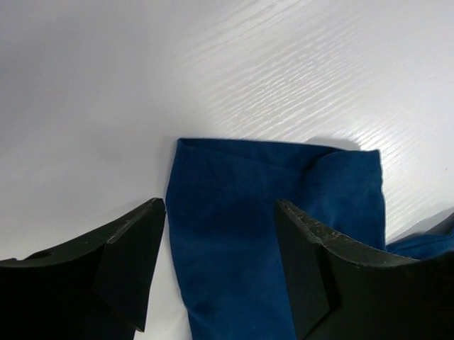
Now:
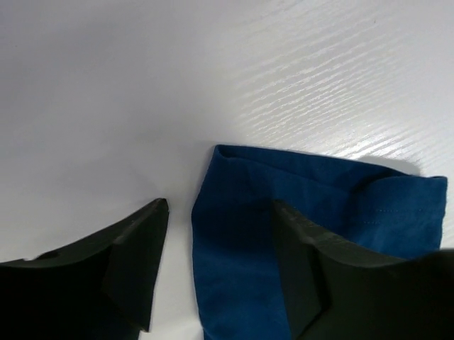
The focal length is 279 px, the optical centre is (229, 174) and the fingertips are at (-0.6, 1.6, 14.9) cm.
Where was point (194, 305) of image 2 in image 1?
[176, 288]
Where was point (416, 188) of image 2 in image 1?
[354, 160]
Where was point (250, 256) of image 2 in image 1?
[220, 235]
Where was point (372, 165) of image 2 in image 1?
[317, 146]
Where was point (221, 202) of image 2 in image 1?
[189, 187]
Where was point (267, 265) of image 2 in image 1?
[236, 242]
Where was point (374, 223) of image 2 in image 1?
[321, 193]
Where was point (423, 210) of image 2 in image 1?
[362, 179]
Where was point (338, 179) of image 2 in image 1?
[289, 161]
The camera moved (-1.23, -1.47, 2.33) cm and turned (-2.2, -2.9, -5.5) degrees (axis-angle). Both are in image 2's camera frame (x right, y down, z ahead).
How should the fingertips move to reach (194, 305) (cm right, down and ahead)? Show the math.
Same point in image 1: (176, 288)
Lens distortion: small
Without the rotation = (176, 288) rotated by (2.2, 2.9, 5.5) degrees = (181, 270)
Disparity in y = 270 - 305 = -35 px
Pixels from centre = 270 - 174 = 96 px
Depth = (focal length × move down - pixels from centre × move ahead) / disparity = (279 × (-1.47) - 96 × 2.33) / (-35) = (-410.13 - 223.68) / (-35) = -633.81 / (-35) = 18.1 cm
Right of the camera = (x - centre x) × depth / focal length = (194 - 229) × 18.1 / 279 = -2.3 cm
Down from the camera = (y - centre y) × depth / focal length = (305 - 174) × 18.1 / 279 = 8.5 cm
Offset = (right, down, depth) - fingertips = (-2.3, 8.5, 18.1) - (-0.6, 1.6, 14.9) = (-1.7, 6.9, 3.2) cm
Between the fingers? no
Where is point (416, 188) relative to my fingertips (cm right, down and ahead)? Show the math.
Same point in image 1: (354, 160)
Lens distortion: small
Without the rotation = (354, 160) rotated by (2.2, 2.9, 5.5) degrees = (373, 162)
Disparity in x = 373 - 416 = -43 px
Pixels from centre = 373 - 229 = 144 px
Depth = (focal length × move right - pixels from centre × move ahead) / disparity = (279 × (-1.23) - 144 × 2.33) / (-43) = (-343.17 - 335.52) / (-43) = -678.69 / (-43) = 15.8 cm
Right of the camera ≈ 10.8 cm
Down from the camera ≈ 0.8 cm
Offset = (right, down, depth) - fingertips = (10.8, 0.8, 15.8) - (-0.6, 1.6, 14.9) = (11.4, -0.8, 0.9) cm
Between the fingers? no
